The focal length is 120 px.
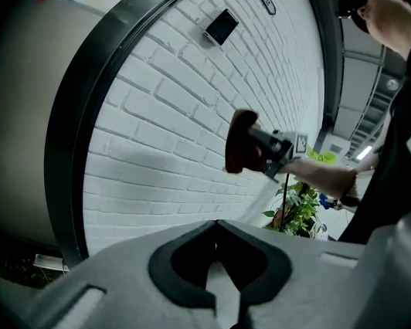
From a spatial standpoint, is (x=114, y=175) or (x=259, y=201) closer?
(x=114, y=175)

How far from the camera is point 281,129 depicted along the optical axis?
77.7 centimetres

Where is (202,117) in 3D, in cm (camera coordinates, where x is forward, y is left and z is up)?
(38.1, 1.1, 15.8)

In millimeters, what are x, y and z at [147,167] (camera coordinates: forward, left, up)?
(339, 178, -8)

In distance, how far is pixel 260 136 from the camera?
238 mm

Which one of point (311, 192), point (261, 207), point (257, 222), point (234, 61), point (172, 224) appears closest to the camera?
point (234, 61)

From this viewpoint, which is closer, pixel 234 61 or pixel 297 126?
pixel 234 61

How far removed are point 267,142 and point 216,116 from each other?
0.767 feet

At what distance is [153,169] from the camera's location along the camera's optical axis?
0.356 m

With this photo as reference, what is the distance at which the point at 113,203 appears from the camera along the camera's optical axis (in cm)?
31.2

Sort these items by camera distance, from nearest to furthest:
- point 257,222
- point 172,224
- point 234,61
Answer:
point 234,61 < point 172,224 < point 257,222

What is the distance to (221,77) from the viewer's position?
1.153 feet

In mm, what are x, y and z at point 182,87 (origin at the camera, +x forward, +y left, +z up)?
(300, 71, 223)

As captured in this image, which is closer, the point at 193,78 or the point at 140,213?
the point at 193,78

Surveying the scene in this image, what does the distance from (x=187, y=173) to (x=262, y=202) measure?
3.755ft

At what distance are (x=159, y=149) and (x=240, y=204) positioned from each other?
2.363 feet

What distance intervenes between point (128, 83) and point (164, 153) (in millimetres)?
217

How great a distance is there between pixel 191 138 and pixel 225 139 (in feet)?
0.525

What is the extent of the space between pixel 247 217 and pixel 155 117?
1181mm

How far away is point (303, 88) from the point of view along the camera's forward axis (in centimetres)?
79.5

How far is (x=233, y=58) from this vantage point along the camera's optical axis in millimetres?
336

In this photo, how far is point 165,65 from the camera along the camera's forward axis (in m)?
0.251

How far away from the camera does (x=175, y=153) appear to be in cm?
37.8
